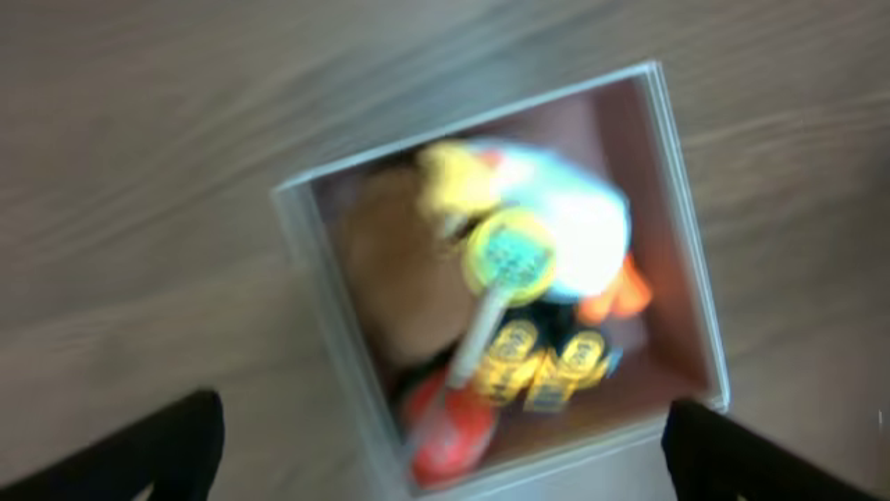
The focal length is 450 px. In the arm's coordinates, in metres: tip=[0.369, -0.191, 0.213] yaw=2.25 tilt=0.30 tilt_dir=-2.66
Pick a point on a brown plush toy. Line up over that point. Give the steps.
Brown plush toy: at (412, 297)
Going straight down, the gripper lands at: (431, 270)
Offset right in the picture ≈ -0.010 m
Offset up in the picture ≈ -0.014 m
Picture right, in the arm's axes = (cos(yaw), sin(yaw)) = (cos(2.25), sin(2.25)) = (-0.628, 0.778)
Picture up, in the arm's axes = (-sin(yaw), cos(yaw)) = (-0.778, -0.628)
Move = offset right * picture right + offset up * picture up = -0.010 * (-0.628, 0.778) + (-0.014) * (-0.778, -0.628) = (0.017, 0.001) m
Target = tip + move = (0.369, -0.191) + (0.017, 0.001) = (0.386, -0.190) m
Length of the move = sqrt(0.017^2 + 0.001^2) = 0.017 m
Lined up already (within 0.02 m)? 0.017 < 0.02, so yes
